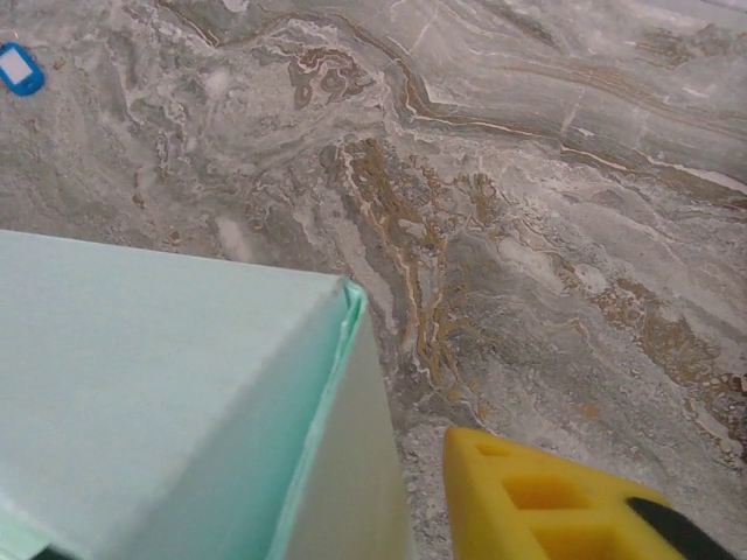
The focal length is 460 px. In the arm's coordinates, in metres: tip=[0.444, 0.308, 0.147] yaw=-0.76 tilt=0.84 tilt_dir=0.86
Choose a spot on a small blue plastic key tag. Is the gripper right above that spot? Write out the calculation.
Small blue plastic key tag: pixel (21, 72)
Going straight down, the gripper lands at: (396, 462)
Gap right in the image ≈ -0.234 m
Gap up in the image ≈ 0.239 m
Image right, in the arm's axes = (cos(yaw), sin(yaw)) = (cos(-0.76), sin(-0.76)) = (0.725, -0.689)
Image up, in the arm's axes = (-sin(yaw), cos(yaw)) = (0.689, 0.725)
Move = gap right * image right + gap up * image up = -0.234 * (0.725, -0.689) + 0.239 * (0.689, 0.725) = (-0.005, 0.335) m
Goal = tip + move = (0.444, 0.308) + (-0.005, 0.335) = (0.439, 0.643) m
Distance to move = sqrt((-0.005)^2 + 0.335^2) = 0.335 m
Lined up (within 0.02 m)? 0.335 >= 0.02, so no
